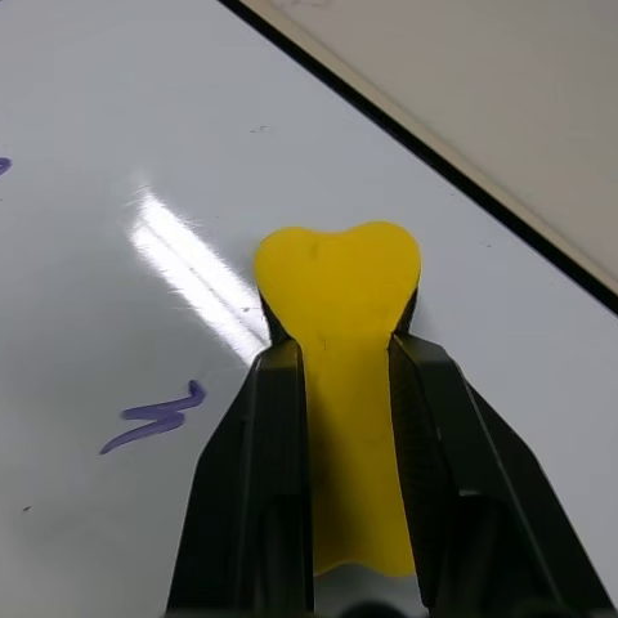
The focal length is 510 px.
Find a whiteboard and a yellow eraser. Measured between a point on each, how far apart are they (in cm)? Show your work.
Whiteboard: at (59, 301), depth ≈ 13.6 cm
Yellow eraser: at (340, 290), depth ≈ 10.5 cm
Difference across the image ≈ 7.3 cm
Depth difference = 13.6 − 10.5 = 3.1 cm
Straight-line distance = √(difference across the image² + depth difference²) = √(7.3² + 3.1²) = 7.9 cm
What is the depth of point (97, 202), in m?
0.145
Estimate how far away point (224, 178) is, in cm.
14.7
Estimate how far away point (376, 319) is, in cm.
10.2
